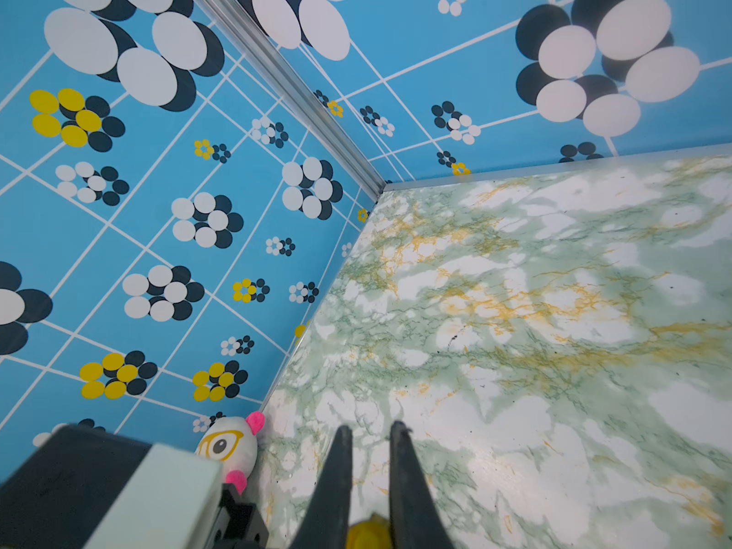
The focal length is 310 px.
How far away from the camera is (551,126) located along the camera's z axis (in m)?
0.41

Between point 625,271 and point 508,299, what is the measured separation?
0.372 feet

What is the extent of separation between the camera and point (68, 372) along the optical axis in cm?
47.4

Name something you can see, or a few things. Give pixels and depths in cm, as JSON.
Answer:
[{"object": "plush toy", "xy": [228, 446], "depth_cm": 49.1}]

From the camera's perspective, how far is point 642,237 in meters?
0.31

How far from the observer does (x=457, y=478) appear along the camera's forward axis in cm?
31.4

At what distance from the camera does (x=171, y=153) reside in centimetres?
51.0

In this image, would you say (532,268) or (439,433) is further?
(532,268)

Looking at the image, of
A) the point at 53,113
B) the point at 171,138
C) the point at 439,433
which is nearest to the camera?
the point at 439,433

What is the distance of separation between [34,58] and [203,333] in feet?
1.43

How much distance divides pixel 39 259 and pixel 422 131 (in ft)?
2.03

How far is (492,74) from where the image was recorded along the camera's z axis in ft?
1.30

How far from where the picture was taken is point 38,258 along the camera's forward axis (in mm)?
434

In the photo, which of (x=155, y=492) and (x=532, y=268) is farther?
(x=532, y=268)

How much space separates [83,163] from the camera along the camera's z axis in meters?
0.45

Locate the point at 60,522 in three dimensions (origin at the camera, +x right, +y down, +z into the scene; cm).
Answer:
(-6.9, 5.2, 7.0)

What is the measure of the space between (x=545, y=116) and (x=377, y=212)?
0.34 m

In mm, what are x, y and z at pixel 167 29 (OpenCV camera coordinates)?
(-318, -368, 480)
